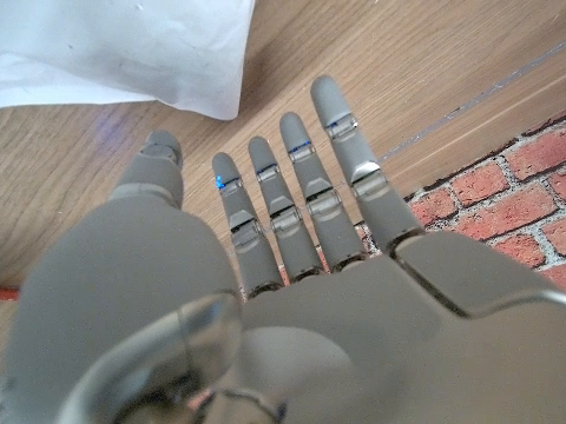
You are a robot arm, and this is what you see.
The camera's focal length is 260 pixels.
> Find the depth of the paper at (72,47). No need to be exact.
5 inches
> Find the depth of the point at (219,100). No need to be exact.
7 inches
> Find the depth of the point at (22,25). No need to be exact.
4 inches
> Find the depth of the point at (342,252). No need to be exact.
4 inches
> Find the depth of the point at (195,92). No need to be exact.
7 inches
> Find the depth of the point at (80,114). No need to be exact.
6 inches
